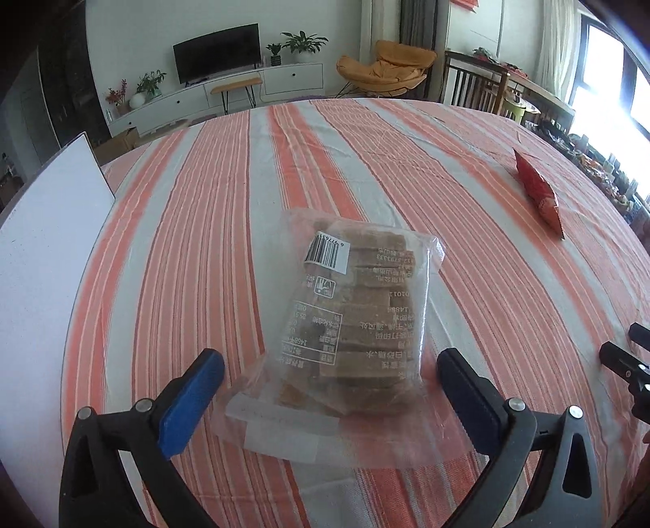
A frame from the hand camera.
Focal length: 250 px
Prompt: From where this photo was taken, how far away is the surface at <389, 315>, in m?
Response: 0.103 m.

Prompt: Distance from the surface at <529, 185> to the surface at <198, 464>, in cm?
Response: 35.9 cm.

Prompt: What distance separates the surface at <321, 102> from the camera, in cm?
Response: 35.6 cm.

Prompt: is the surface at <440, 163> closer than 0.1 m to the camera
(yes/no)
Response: No.

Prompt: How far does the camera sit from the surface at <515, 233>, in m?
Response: 0.166 m.

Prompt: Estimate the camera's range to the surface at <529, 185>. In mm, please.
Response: 196 mm.

